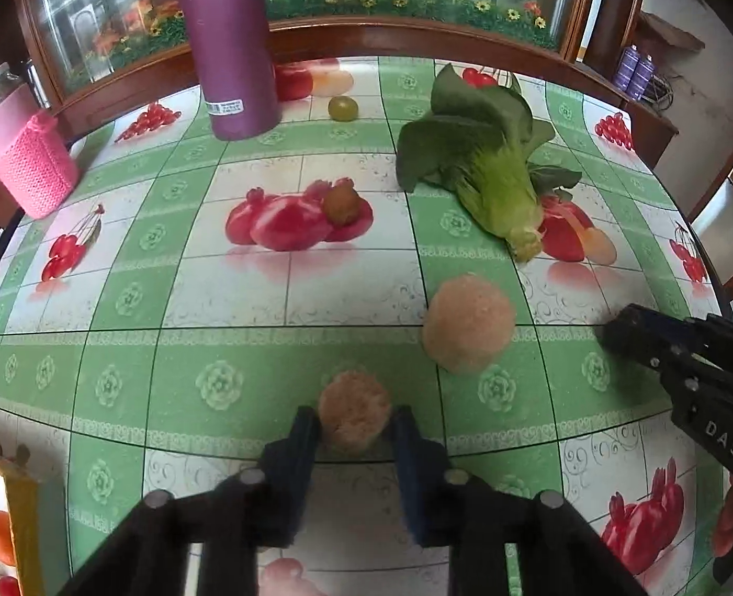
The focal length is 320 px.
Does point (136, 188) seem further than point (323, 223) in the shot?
Yes

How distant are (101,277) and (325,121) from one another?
215 mm

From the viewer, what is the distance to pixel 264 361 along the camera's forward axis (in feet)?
0.444

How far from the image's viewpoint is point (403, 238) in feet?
0.580

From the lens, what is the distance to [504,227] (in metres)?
0.160

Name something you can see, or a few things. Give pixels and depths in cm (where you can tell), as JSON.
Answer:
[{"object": "small brownish-green round fruit", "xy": [341, 204], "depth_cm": 16.8}, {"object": "orange round fruit", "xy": [1, 538]}, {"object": "larger pale tan cylindrical chunk", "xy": [468, 324], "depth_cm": 11.8}, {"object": "green grape-like fruit", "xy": [342, 109], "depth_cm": 23.8}, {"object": "tall purple cylindrical bottle", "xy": [229, 51]}]

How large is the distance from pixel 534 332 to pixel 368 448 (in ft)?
0.335

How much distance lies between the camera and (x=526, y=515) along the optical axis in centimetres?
6.2

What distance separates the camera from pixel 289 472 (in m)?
0.076

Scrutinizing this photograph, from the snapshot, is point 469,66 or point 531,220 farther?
point 469,66

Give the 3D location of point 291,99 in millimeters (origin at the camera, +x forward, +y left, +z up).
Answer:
(271, 71, 201)

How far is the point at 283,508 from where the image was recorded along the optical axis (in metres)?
0.065

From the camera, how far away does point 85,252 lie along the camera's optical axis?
0.170 metres

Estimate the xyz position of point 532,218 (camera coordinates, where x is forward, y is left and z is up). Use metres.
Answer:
(0.156, -0.091, 0.045)

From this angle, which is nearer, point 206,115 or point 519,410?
point 519,410

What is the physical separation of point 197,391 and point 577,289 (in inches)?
8.51

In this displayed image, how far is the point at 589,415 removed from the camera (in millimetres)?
127

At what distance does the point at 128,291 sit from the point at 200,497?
14.3 centimetres
